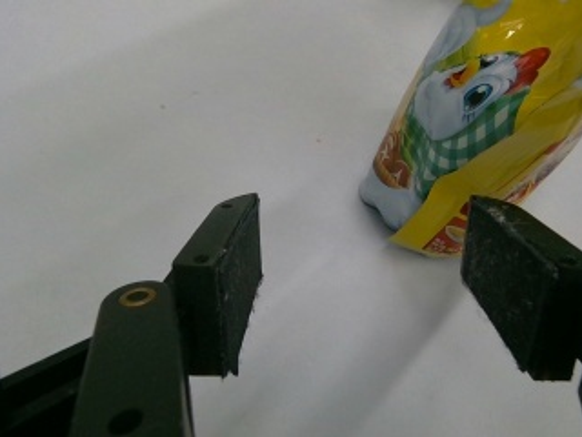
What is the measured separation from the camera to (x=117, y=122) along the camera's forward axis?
7.50 inches

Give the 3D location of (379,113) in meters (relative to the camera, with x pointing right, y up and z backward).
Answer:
(0.050, 0.059, -0.218)

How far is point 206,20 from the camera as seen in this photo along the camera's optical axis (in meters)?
0.229

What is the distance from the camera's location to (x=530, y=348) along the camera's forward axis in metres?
0.073

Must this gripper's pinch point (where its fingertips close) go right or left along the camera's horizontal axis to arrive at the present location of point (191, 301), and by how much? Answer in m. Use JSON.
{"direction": "left", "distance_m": 0.038}

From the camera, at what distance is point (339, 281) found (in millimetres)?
171

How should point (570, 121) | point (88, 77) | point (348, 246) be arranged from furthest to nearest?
point (88, 77), point (348, 246), point (570, 121)

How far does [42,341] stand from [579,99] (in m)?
0.184

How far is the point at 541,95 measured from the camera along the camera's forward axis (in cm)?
9.8

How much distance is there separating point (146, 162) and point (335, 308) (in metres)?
0.106

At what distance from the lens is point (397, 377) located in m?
0.157

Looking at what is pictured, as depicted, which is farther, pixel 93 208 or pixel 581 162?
pixel 581 162

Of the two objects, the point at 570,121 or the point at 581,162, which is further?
the point at 581,162

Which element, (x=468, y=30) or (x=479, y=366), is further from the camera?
(x=479, y=366)

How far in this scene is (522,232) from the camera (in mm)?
79

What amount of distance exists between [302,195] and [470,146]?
8.6cm

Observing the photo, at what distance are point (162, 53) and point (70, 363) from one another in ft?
0.605

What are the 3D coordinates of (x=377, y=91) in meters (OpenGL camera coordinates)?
(0.050, 0.073, -0.225)

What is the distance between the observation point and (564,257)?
2.73 inches

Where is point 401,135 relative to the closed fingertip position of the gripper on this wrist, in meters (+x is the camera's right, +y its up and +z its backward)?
(0.024, 0.035, -0.042)

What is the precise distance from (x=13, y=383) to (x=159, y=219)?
11.1 cm

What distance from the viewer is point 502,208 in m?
0.092

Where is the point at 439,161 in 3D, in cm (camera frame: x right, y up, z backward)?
(5.0, 1.9, -12.9)

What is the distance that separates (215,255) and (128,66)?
0.168m

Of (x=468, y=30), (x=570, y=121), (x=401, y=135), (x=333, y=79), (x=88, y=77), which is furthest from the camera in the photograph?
(x=333, y=79)

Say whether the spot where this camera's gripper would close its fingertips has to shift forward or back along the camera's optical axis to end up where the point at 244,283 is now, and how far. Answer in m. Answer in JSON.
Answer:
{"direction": "back", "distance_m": 0.018}

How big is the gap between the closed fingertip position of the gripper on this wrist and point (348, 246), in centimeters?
7.0
